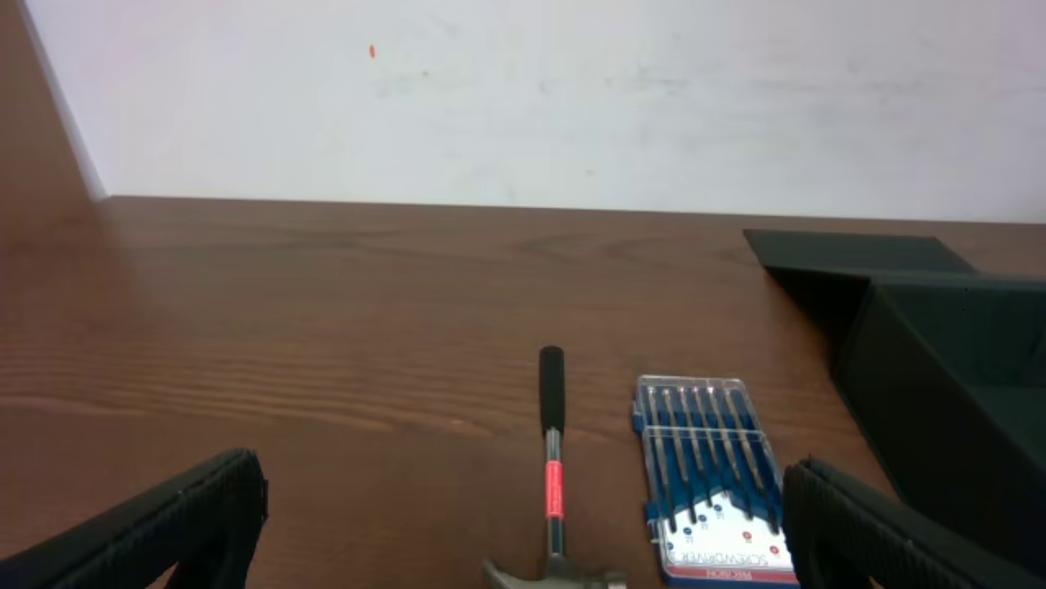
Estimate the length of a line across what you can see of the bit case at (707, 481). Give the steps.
Physical span ≈ 7.3 cm
Edges: (648, 491), (778, 471)
Apparent span = sqrt((778 - 648)^2 + (491 - 471)^2) = 132 px
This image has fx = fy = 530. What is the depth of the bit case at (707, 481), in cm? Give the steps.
Depth = focal length * physical span / apparent span = 530 * 7.3 / 132 = 29.3 cm
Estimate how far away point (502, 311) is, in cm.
44.0
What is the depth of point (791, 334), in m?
0.414
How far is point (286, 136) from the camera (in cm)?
59.2
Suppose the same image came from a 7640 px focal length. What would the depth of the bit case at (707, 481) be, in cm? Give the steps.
Depth = focal length * physical span / apparent span = 7640 * 7.3 / 132 = 422.5 cm
